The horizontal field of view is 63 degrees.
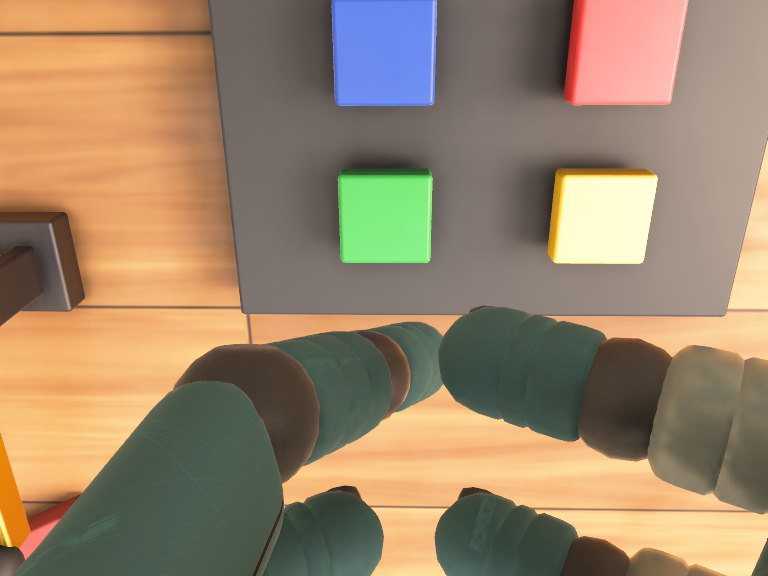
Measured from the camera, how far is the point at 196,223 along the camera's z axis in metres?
0.33

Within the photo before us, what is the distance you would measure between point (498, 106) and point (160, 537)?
0.25 metres

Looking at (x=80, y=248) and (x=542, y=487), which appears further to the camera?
(x=542, y=487)

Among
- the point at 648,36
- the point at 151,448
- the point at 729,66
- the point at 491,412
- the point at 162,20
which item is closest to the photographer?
the point at 151,448

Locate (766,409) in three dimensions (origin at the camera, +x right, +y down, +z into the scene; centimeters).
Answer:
(4.2, 1.3, 6.9)

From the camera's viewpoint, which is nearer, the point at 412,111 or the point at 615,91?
the point at 615,91

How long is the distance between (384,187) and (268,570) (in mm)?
189

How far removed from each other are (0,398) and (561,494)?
1.135 ft

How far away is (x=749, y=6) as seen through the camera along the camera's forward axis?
0.25 meters

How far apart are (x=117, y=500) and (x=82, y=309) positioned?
12.87 inches

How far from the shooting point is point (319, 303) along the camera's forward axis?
31.0 cm

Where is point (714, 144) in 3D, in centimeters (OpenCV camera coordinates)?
(14.4, -6.3, 27.5)

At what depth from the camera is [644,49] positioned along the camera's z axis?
0.790ft

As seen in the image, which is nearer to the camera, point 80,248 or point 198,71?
point 198,71

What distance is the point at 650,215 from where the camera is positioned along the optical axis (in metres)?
0.27

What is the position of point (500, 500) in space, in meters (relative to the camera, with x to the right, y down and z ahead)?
(0.020, 0.037, 0.108)

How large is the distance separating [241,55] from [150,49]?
58 millimetres

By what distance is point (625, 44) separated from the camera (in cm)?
24.0

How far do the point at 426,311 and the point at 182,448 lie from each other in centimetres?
25.3

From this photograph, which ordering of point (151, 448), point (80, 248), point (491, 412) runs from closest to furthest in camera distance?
1. point (151, 448)
2. point (491, 412)
3. point (80, 248)

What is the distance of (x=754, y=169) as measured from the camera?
0.28 meters

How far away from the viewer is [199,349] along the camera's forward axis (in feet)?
1.17

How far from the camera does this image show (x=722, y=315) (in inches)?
12.12
